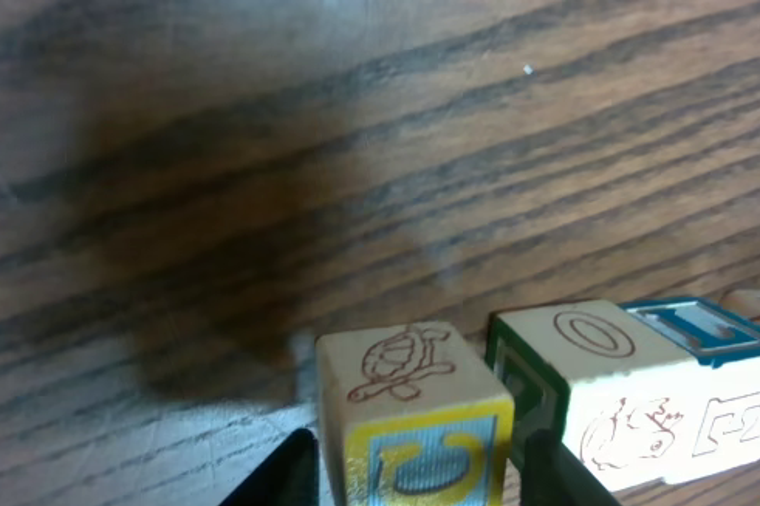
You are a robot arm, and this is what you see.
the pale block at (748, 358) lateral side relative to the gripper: right
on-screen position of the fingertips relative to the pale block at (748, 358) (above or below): below
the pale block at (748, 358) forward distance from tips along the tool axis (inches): 0.5
